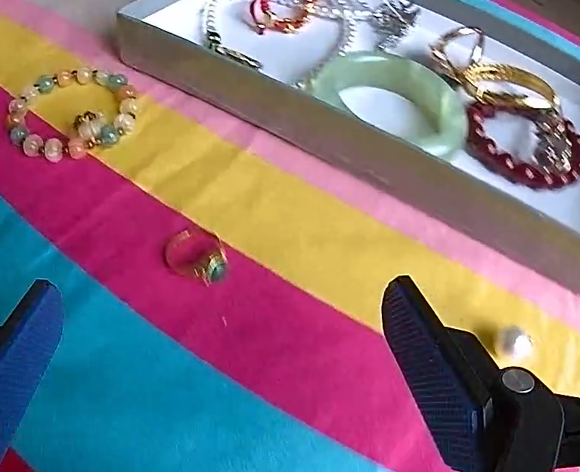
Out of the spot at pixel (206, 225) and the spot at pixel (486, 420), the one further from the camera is the spot at pixel (206, 225).
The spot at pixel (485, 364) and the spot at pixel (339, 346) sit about 0.08 m from each other.
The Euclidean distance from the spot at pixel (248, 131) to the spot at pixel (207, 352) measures 0.11 m.
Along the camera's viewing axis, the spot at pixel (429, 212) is 0.19 m out.
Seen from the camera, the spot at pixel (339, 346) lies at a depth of 0.16 m.
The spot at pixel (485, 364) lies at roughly 0.08 m from the camera.
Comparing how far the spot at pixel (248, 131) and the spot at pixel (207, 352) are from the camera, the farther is the spot at pixel (248, 131).
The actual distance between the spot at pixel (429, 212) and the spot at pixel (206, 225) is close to 0.09 m.
